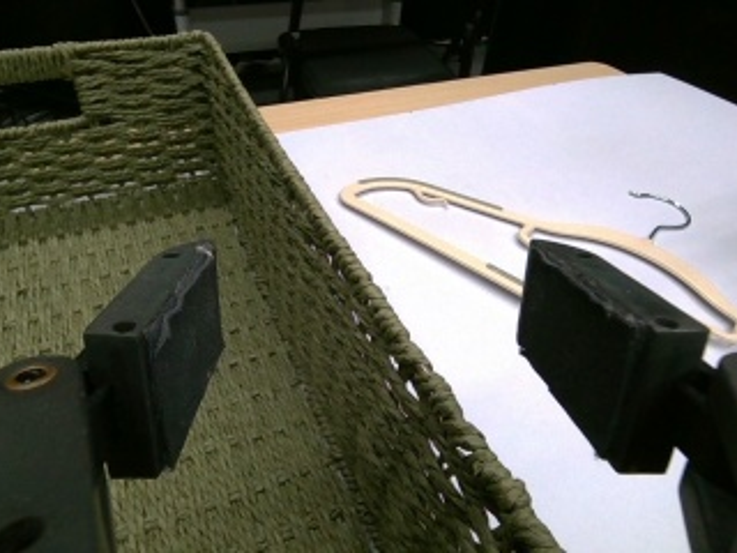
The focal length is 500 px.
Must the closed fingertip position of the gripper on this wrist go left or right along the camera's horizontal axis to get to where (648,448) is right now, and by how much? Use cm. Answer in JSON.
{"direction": "right", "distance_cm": 4.5}

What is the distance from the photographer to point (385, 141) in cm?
48.5

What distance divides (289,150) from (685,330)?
41.9cm

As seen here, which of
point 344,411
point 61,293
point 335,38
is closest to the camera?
point 344,411

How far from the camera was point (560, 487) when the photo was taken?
24.9 cm

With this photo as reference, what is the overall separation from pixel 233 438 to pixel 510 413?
0.147 metres

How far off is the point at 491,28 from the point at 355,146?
1.218 metres

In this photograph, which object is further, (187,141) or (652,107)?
(652,107)

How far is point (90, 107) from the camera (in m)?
0.327

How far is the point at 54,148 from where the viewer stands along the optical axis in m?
0.333

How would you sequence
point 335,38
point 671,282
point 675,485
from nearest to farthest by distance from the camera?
point 675,485 < point 671,282 < point 335,38

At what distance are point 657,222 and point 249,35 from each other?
1.548 meters

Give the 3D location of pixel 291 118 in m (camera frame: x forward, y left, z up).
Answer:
(0.544, 0.085, 0.173)

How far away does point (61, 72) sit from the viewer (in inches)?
12.03

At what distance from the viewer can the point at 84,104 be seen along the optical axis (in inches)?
12.76

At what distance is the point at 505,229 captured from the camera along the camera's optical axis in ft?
1.311

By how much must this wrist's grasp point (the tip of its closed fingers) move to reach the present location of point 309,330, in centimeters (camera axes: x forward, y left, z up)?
(13.0, 2.7, -3.0)

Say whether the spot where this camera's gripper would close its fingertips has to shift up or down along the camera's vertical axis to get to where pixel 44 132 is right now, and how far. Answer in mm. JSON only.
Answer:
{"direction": "up", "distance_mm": 92}

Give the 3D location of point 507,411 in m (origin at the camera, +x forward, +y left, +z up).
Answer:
(0.278, -0.076, -0.074)

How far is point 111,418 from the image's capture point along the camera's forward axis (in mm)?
72

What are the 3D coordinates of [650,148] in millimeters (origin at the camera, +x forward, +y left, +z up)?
(522, -286, 130)

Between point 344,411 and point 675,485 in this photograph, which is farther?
point 675,485

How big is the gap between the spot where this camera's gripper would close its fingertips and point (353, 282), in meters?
0.067

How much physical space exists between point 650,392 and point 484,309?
258 millimetres

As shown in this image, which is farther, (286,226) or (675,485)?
(675,485)

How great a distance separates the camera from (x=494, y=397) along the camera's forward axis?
0.283 metres

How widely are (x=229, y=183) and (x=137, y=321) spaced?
0.294 meters
